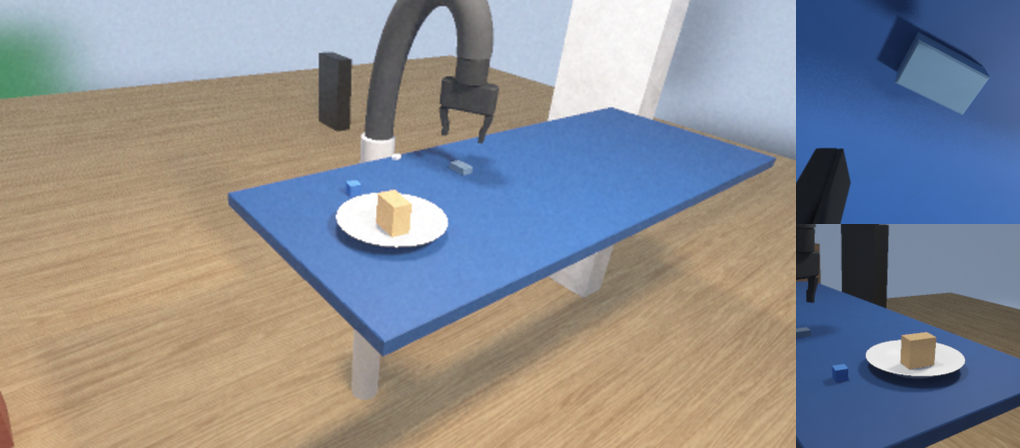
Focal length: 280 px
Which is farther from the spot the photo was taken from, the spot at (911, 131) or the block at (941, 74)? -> the spot at (911, 131)
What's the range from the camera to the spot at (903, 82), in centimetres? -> about 16.4 centimeters
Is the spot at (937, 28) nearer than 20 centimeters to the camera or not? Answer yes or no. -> yes
